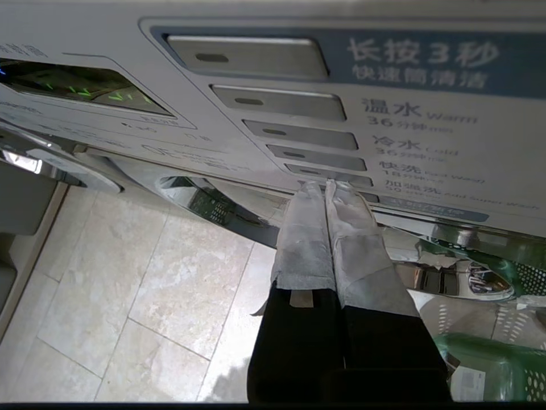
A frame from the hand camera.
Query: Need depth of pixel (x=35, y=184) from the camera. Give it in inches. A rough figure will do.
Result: 53 inches
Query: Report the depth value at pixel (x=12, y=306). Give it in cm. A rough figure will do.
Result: 141 centimetres
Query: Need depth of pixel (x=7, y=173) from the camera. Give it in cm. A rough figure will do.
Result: 126 centimetres
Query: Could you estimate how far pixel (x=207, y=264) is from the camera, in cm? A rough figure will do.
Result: 117 centimetres
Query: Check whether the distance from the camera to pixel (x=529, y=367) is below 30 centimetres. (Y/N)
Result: N
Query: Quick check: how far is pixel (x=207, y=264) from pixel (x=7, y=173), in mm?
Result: 744 millimetres
